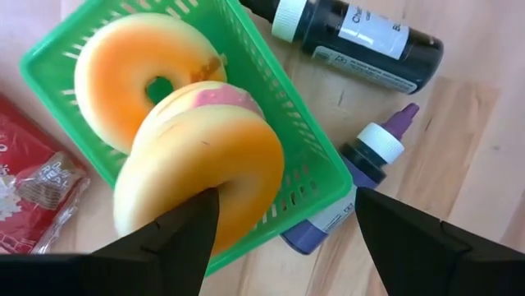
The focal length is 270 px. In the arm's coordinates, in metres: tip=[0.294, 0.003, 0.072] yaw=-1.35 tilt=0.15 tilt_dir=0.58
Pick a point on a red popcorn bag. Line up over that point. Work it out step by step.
Red popcorn bag: pixel (44, 180)
Where the gripper would land: (285, 153)
Gap right in the image ≈ -0.170 m
Gap up in the image ≈ -0.017 m
Image right, in the arm's axes = (cos(yaw), sin(yaw)) = (cos(-1.35), sin(-1.35)) = (0.219, -0.976)
Image up, in the arm's axes = (-sin(yaw), cos(yaw)) = (0.976, 0.219)
Move = gap right × image right + gap up × image up = -0.170 × (0.219, -0.976) + (-0.017) × (0.976, 0.219) = (-0.054, 0.162) m
Goal = tip + move = (0.294, 0.003) + (-0.054, 0.162) = (0.240, 0.165) m
Distance to move = √((-0.054)² + 0.162²) = 0.171 m
Lined up already (within 0.02 m)? 0.171 ≥ 0.02, so no
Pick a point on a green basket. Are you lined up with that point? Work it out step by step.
Green basket: pixel (317, 179)
Where the gripper would land: (285, 153)
Gap right in the image ≈ 0.017 m
Gap up in the image ≈ -0.005 m
Image right, in the arm's axes = (cos(yaw), sin(yaw)) = (cos(-1.35), sin(-1.35)) = (0.219, -0.976)
Image up, in the arm's axes = (-sin(yaw), cos(yaw)) = (0.976, 0.219)
Move = gap right × image right + gap up × image up = 0.017 × (0.219, -0.976) + (-0.005) × (0.976, 0.219) = (-0.001, -0.018) m
Goal = tip + move = (0.294, 0.003) + (-0.001, -0.018) = (0.293, -0.015) m
Distance to move = √((-0.001)² + (-0.018)²) = 0.018 m
Lined up (within 0.02 m)? 0.018 < 0.02, so yes
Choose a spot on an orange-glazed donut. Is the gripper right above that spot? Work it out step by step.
Orange-glazed donut: pixel (148, 46)
Where the gripper would land: (285, 153)
Gap right in the image ≈ -0.066 m
Gap up in the image ≈ 0.064 m
Image right, in the arm's axes = (cos(yaw), sin(yaw)) = (cos(-1.35), sin(-1.35)) = (0.219, -0.976)
Image up, in the arm's axes = (-sin(yaw), cos(yaw)) = (0.976, 0.219)
Move = gap right × image right + gap up × image up = -0.066 × (0.219, -0.976) + 0.064 × (0.976, 0.219) = (0.048, 0.078) m
Goal = tip + move = (0.294, 0.003) + (0.048, 0.078) = (0.342, 0.081) m
Distance to move = √(0.048² + 0.078²) = 0.092 m
Lined up (within 0.02 m)? 0.092 ≥ 0.02, so no
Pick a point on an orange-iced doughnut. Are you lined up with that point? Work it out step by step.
Orange-iced doughnut: pixel (212, 148)
Where the gripper would land: (285, 153)
Gap right in the image ≈ -0.028 m
Gap up in the image ≈ 0.023 m
Image right, in the arm's axes = (cos(yaw), sin(yaw)) = (cos(-1.35), sin(-1.35)) = (0.219, -0.976)
Image up, in the arm's axes = (-sin(yaw), cos(yaw)) = (0.976, 0.219)
Move = gap right × image right + gap up × image up = -0.028 × (0.219, -0.976) + 0.023 × (0.976, 0.219) = (0.016, 0.032) m
Goal = tip + move = (0.294, 0.003) + (0.016, 0.032) = (0.310, 0.035) m
Distance to move = √(0.016² + 0.032²) = 0.036 m
Lined up (within 0.02 m)? 0.036 ≥ 0.02, so no
